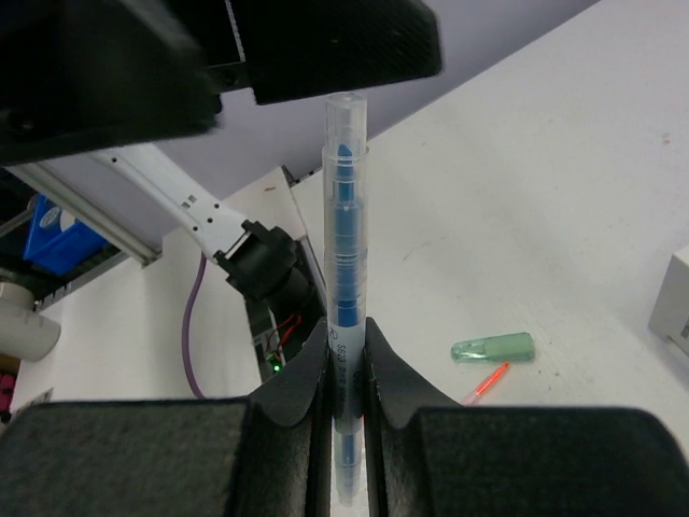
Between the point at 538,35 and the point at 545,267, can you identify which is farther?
the point at 538,35

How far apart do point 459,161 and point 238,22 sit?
53.1 centimetres

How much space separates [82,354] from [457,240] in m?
0.657

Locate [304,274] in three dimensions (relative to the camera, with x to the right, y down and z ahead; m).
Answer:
(-0.070, 0.013, 0.604)

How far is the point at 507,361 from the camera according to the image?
17.36 inches

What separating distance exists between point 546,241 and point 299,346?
1.072 feet

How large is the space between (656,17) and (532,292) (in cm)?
48.7

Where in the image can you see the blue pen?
(345, 215)

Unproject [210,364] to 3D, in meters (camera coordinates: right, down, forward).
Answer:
(-0.202, 0.141, 0.599)

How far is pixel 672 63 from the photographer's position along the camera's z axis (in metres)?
0.562

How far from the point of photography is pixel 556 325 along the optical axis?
44.2cm

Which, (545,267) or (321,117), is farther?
(321,117)

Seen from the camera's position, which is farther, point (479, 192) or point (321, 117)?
point (321, 117)

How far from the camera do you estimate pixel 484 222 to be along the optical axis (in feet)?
1.795

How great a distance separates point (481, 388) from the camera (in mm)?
433

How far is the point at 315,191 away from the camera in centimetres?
71.6

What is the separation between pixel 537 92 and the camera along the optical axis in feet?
2.074

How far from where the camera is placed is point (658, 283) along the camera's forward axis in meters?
0.423
